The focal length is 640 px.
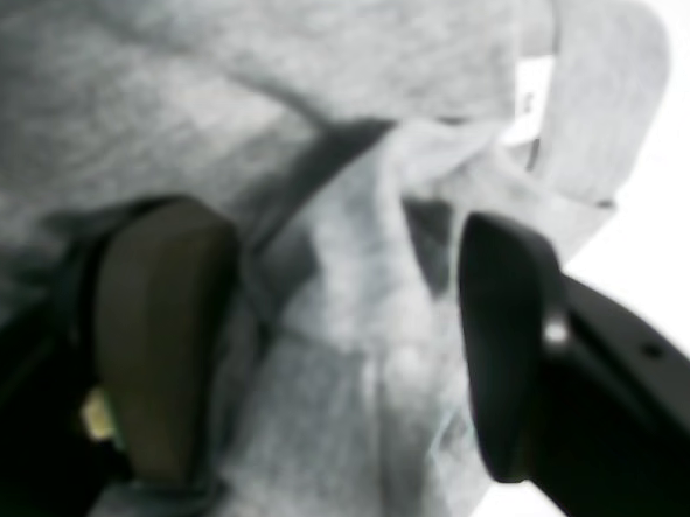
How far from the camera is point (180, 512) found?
9.9 cm

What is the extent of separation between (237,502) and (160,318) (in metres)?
0.04

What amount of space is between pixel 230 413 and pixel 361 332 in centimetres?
2.5

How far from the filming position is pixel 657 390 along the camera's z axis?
68 mm

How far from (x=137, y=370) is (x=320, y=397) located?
30 mm

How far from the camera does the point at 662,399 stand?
6.7 cm

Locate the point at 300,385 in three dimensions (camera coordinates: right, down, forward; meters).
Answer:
(-0.007, 0.020, 0.099)

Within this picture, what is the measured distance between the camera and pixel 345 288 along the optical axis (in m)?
0.10

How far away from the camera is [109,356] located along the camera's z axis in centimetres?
7.9

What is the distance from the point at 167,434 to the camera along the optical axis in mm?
86

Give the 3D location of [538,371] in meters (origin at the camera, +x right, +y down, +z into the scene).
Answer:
(0.024, 0.014, 0.081)

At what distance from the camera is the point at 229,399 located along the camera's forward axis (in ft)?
0.33

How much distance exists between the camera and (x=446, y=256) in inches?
4.50

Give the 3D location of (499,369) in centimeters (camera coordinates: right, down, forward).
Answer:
(2.2, 1.6, 9.0)

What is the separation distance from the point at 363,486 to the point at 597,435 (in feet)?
0.13

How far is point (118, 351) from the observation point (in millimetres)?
79
